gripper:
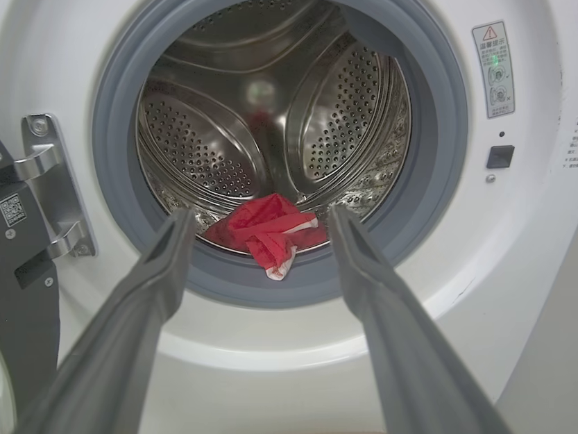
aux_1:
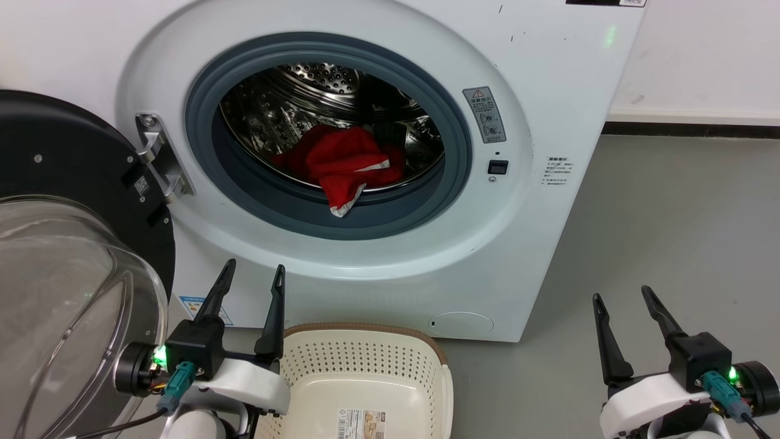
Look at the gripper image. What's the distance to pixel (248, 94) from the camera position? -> Estimated at 64.5 cm.
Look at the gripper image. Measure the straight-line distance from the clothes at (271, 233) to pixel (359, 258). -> Estimated: 37.2 cm.
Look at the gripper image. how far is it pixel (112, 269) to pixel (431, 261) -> Looks like 34.9 cm.
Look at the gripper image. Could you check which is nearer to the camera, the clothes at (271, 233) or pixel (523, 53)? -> Pixel (523, 53) is closest.
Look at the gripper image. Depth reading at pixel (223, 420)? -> Depth: 47.8 cm.
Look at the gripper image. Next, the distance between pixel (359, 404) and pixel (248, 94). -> Roughly 54.3 cm.
